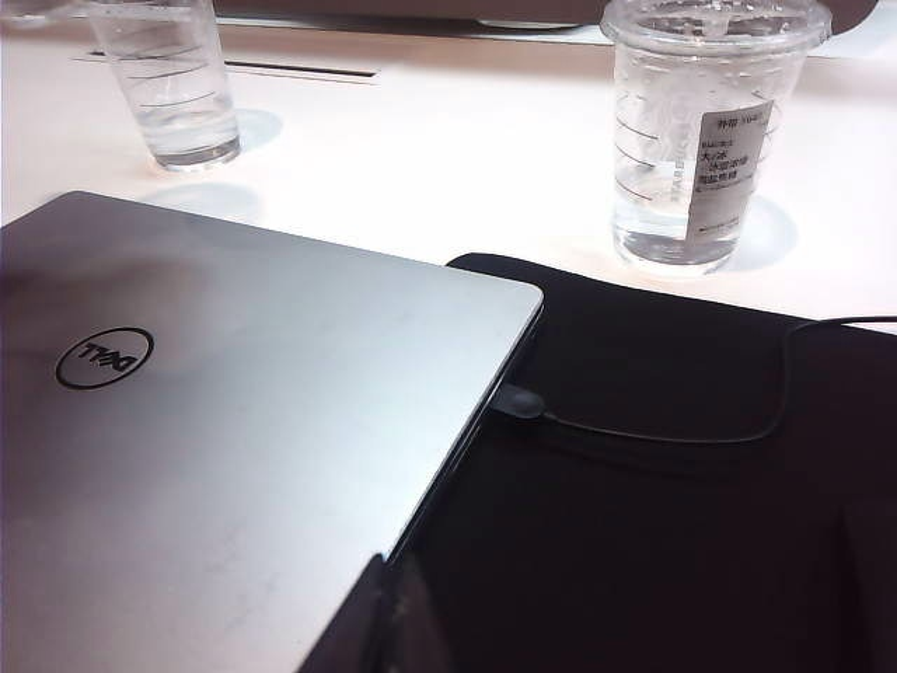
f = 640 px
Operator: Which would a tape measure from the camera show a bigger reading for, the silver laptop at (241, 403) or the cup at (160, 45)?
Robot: the cup
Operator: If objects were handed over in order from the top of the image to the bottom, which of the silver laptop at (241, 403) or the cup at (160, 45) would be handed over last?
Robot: the silver laptop
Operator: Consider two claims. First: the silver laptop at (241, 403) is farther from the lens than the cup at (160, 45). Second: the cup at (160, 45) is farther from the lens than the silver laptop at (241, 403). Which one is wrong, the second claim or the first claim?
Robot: the first claim
